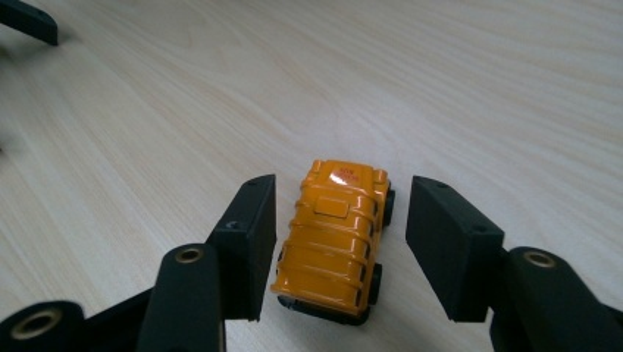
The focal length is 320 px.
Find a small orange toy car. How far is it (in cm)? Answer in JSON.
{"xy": [325, 286], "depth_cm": 11.5}
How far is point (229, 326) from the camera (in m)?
0.13
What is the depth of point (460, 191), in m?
0.15
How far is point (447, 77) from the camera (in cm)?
17.6
